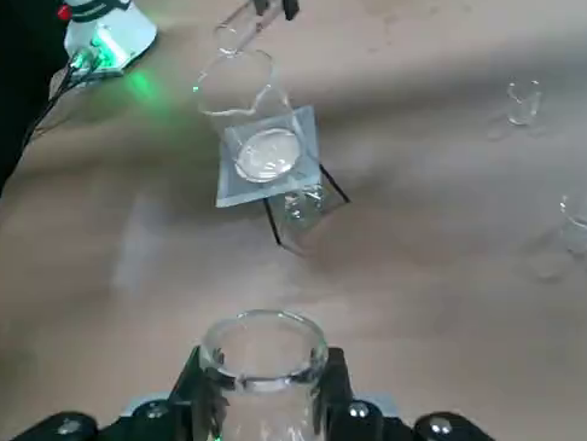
1. Tell me how far into the scene the spot at (364, 17) sits, measured from the camera. In mm, please. Leave out the unit.
848
2. If I'm looking through this camera, how far away is the spot at (80, 5)? In mm, please. Leave out the unit.
913
3. Compare the depth of the spot at (39, 7) and the spot at (519, 284). Which is farther?
spot at (39, 7)
4. Depth reading at the spot at (434, 82)? In mm, please. Leave out the unit.
709
5. please estimate depth for the spot at (248, 230)
In mm, please. Leave out the unit.
678
6. If I'm looking through this camera, how far away is the spot at (204, 250)? In mm, please. Leave out the unit.
685
